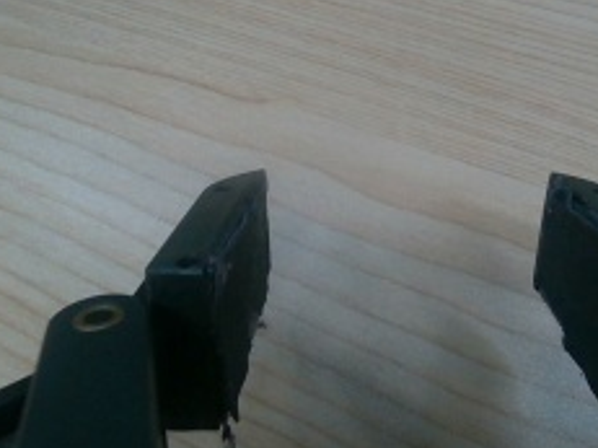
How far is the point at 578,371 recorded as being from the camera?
115 mm

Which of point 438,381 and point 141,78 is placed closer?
point 438,381

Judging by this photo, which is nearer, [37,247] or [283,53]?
[37,247]

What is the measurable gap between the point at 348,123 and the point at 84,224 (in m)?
0.07

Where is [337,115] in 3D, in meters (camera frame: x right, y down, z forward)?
(0.011, -0.030, 0.152)

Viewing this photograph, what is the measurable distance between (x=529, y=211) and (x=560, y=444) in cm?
5.4

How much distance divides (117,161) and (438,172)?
0.268 feet

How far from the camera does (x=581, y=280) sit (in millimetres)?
82

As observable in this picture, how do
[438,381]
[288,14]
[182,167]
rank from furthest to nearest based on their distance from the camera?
[288,14] → [182,167] → [438,381]

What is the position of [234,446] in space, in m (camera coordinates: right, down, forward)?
(-0.012, 0.041, 0.109)

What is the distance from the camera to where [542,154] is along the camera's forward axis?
0.472ft

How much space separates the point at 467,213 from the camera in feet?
0.44

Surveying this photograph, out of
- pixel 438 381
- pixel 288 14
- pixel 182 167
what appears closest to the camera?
pixel 438 381

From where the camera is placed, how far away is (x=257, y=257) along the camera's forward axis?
0.297ft

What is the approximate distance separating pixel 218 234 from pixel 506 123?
0.341ft

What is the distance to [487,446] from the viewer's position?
0.11m

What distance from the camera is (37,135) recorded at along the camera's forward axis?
0.15 meters

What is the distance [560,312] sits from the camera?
3.50 inches

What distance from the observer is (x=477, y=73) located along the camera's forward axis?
159 millimetres

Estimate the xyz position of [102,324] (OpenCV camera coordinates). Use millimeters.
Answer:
(-22, 11, 67)

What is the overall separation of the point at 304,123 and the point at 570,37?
0.09 metres

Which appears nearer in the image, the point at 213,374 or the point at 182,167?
the point at 213,374

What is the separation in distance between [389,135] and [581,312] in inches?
3.06
